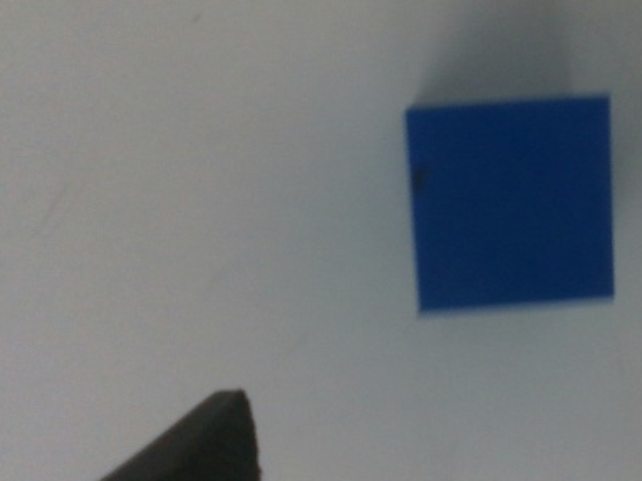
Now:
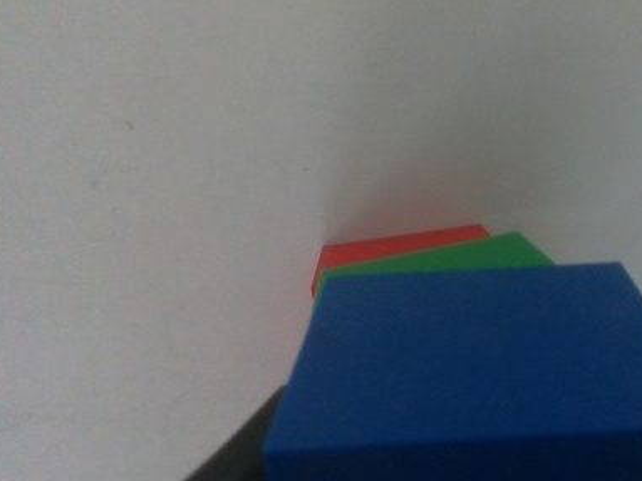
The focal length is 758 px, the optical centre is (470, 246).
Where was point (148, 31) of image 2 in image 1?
out of view
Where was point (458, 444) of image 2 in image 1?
moved
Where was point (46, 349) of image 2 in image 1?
out of view
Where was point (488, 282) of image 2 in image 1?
moved
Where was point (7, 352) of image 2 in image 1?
out of view
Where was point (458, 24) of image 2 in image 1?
out of view
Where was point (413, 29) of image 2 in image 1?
out of view
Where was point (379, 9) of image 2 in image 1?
out of view
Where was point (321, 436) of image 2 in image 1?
on the gripper
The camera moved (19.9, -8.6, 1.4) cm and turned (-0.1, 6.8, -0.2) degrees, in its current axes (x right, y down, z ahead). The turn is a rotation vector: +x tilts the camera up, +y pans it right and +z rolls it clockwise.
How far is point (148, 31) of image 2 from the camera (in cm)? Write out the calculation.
In image 1: out of view, so can't triangulate
Depth by eye ≈ 21.7 cm
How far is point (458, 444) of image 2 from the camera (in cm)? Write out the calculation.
In image 1: it moved, so can't triangulate
Depth by eye ≈ 9.5 cm
